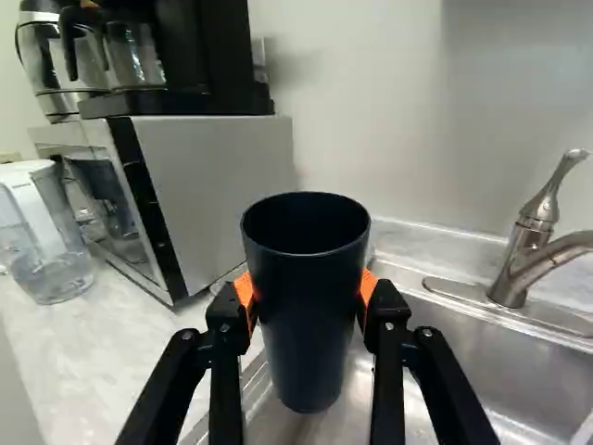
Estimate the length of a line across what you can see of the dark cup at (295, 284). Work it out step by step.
Real span ≈ 16.4 cm
Edges: (278, 395), (310, 192)
Span in the image = √((310 - 278)² + (395 - 192)²) = 206 px
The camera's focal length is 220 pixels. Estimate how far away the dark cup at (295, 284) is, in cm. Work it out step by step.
Distance = focal length × real span / span in the image = 220 × 16.4 / 206 = 17.5 cm
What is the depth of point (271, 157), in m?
0.50
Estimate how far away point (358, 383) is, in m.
0.47
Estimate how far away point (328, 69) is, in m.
0.50
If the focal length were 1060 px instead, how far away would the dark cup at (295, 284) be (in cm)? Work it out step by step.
Distance = focal length × real span / span in the image = 1060 × 16.4 / 206 = 84.4 cm
